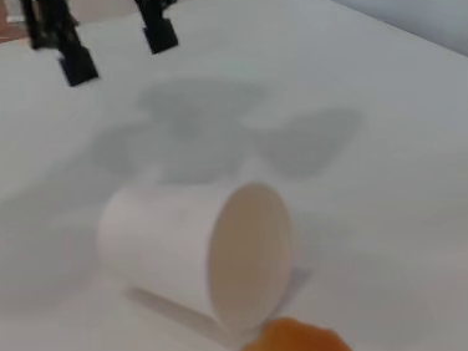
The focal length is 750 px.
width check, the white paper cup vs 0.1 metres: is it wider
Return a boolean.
false

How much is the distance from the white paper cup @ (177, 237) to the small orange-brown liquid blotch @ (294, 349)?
about 0.08 metres

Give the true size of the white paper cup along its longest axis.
about 0.10 metres

